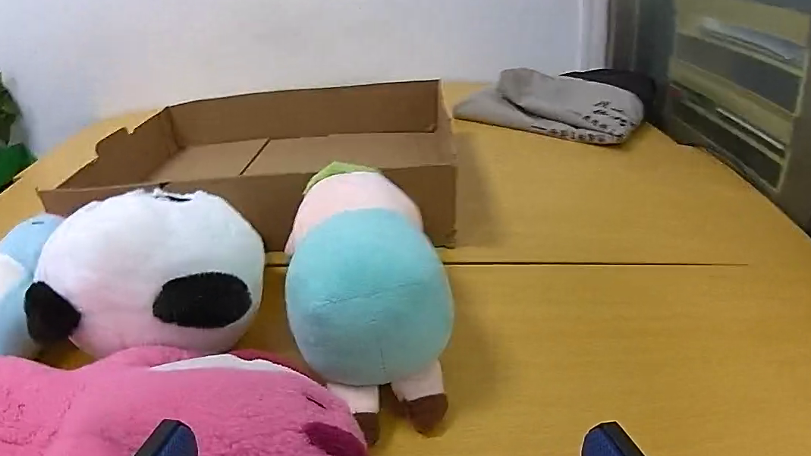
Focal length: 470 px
Prompt: For a 3 inches opening, is the teal garment located at x=368, y=294 narrow enough?
a: No
b: Yes
Response: a: No

Prompt: What's the range from the camera to the pink plush located at x=1, y=441?
a: 20.0 inches
b: 8.4 inches
c: 13.0 inches
d: 5.5 inches
Response: d: 5.5 inches

Prompt: Which of the grey cloth bag or the teal garment located at x=368, y=294 is the shorter distance from the camera?
a: the teal garment
b: the grey cloth bag
Response: a: the teal garment

